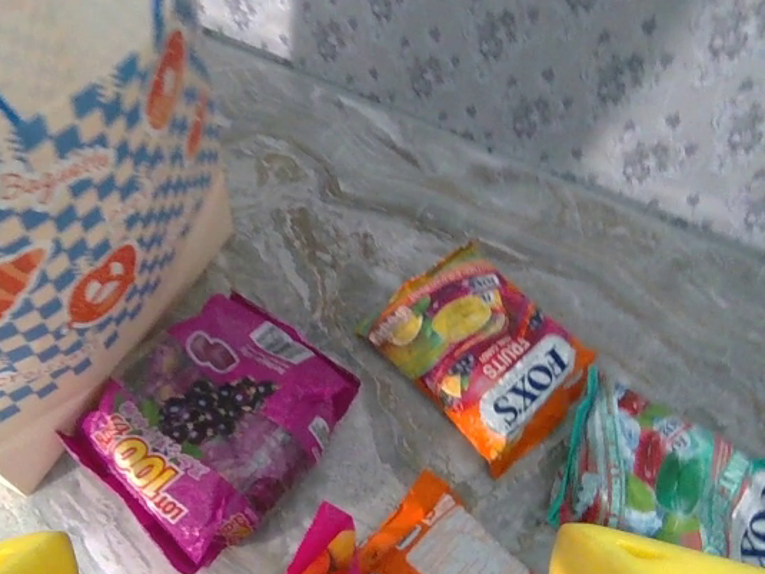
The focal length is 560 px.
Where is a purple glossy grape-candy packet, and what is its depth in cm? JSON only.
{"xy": [226, 414], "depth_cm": 36.7}
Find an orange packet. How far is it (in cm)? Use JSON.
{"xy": [499, 365], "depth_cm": 41.5}
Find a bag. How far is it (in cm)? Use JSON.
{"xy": [39, 201], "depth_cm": 21.9}
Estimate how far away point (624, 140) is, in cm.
52.4
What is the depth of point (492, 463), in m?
0.40
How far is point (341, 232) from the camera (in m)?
0.52
